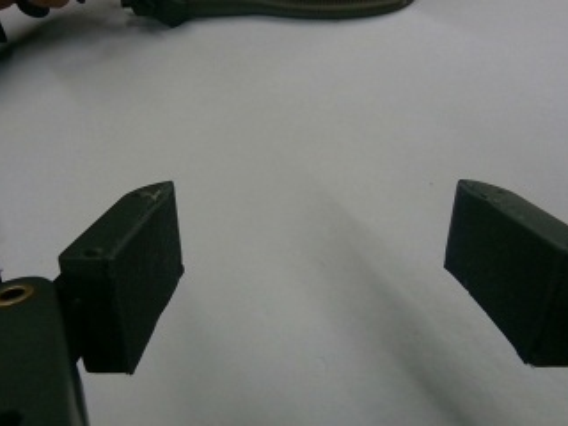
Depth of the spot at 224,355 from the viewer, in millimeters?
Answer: About 150 millimeters from the camera.
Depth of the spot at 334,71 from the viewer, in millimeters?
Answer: About 217 millimeters from the camera.
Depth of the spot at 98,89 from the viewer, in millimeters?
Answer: About 269 millimeters from the camera.
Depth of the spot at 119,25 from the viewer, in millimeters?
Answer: About 309 millimeters from the camera.
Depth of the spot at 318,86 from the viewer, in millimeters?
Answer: About 214 millimeters from the camera.
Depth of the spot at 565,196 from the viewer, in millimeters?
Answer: About 148 millimeters from the camera.
